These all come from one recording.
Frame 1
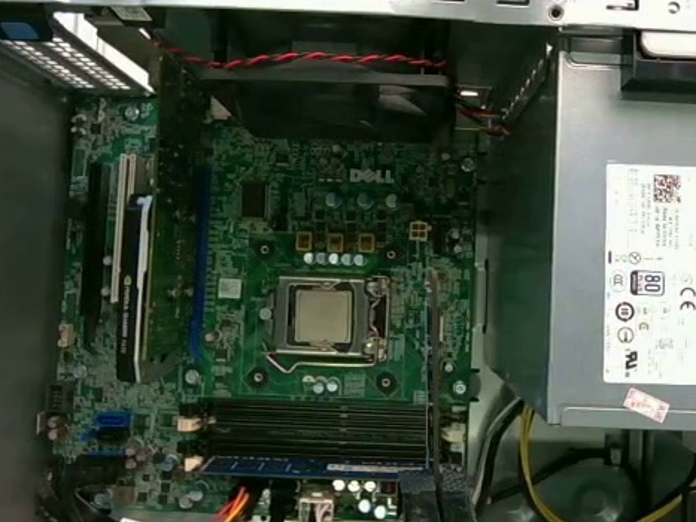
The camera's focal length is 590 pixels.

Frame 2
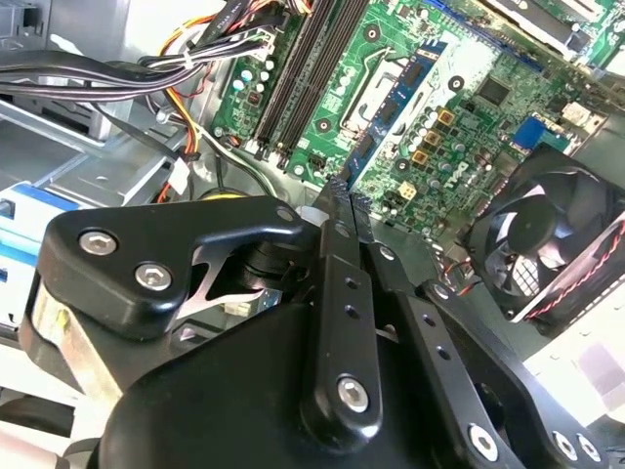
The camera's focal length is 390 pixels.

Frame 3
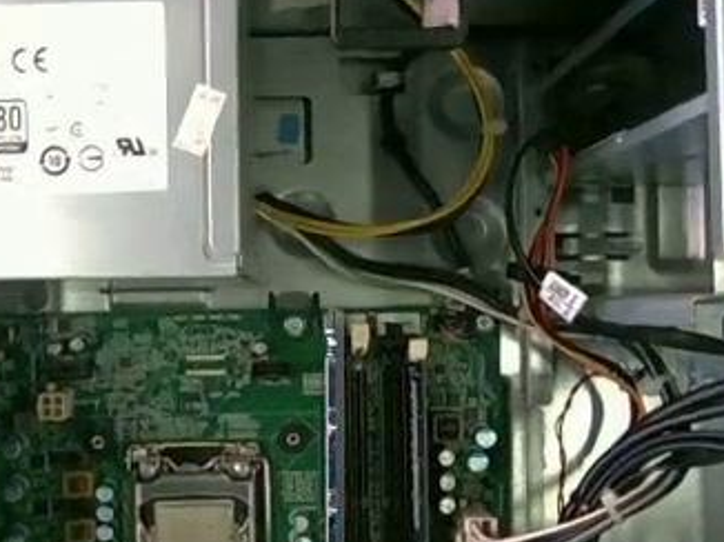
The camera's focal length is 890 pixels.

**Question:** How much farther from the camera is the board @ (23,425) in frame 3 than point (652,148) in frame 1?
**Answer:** 4.6 in

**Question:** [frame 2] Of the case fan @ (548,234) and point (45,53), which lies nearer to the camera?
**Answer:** Point (45,53)

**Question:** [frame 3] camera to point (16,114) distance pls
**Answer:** Around 7.5 in

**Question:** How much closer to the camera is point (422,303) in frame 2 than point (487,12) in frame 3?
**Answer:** 8.6 in

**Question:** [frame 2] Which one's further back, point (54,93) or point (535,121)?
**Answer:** Point (535,121)

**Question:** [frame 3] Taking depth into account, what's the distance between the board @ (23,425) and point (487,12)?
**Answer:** Around 8.9 in

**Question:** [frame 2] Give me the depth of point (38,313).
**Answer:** Around 3.1 in

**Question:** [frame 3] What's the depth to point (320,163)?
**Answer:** Around 13.8 in

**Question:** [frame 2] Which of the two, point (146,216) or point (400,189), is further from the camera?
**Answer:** Point (400,189)

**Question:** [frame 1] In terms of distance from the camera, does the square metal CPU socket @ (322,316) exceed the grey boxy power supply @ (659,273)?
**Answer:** Yes

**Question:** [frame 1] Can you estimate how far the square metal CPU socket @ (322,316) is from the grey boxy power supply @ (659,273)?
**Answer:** Around 7.6 in

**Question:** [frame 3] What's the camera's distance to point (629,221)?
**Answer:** Around 14.0 in

